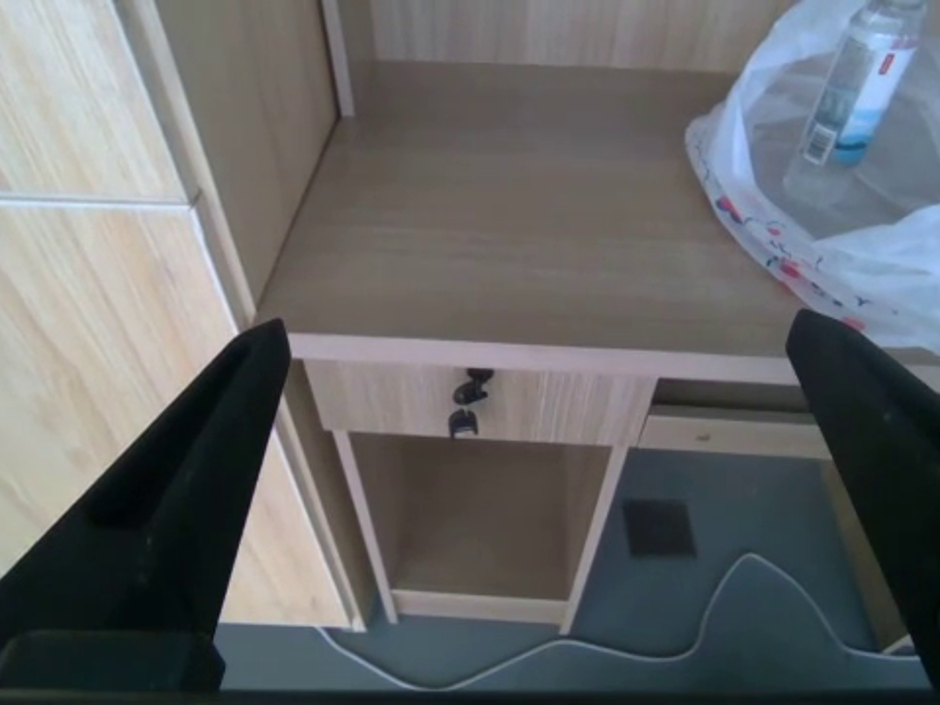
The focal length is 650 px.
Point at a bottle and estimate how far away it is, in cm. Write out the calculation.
Position in the image: (882, 32)
Edge pixels: (825, 84), (884, 110)
Size in pixels = sqrt((884 - 825)^2 + (110 - 84)^2) = 64 px
Physical size: about 5.3 cm
Distance from the camera = focal length * physical size / size in pixels = 650 * 5.3 / 64 = 53.8 cm
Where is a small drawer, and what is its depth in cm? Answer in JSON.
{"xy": [547, 408], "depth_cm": 56.8}
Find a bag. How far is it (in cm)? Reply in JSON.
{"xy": [892, 261], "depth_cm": 43.1}
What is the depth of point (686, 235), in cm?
57.6
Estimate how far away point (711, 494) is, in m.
1.169
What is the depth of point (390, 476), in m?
0.892
